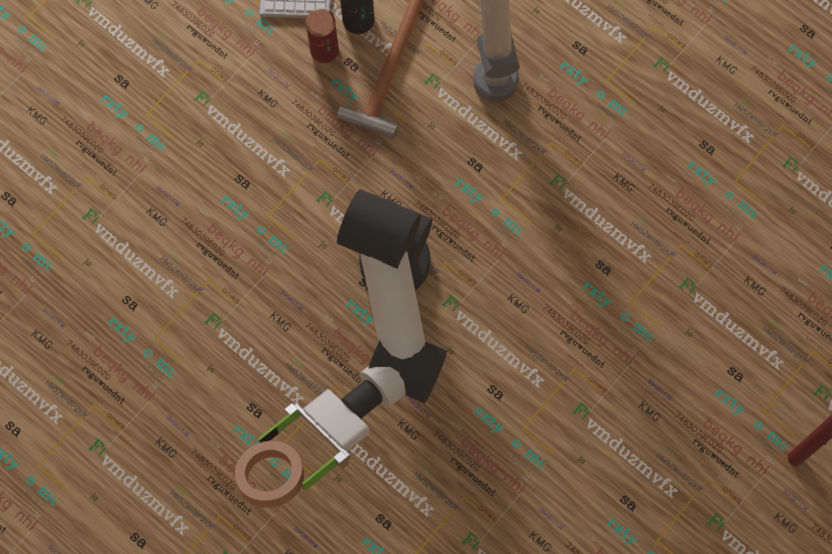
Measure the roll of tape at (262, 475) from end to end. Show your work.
Actual span ≈ 10.7 cm
Opposite edges: (238, 484), (302, 463)
Span in pixels = sqrt((302 - 238)^2 + (484 - 463)^2) = 67 px
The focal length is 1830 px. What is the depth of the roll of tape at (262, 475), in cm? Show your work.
Distance = focal length * actual span / span in pixels = 1830 * 10.7 / 67 = 292.3 cm
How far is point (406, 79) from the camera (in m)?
3.370
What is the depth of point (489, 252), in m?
3.282
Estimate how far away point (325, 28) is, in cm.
325.4
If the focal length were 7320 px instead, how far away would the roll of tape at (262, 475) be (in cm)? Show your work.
Distance = focal length * actual span / span in pixels = 7320 * 10.7 / 67 = 1169.0 cm
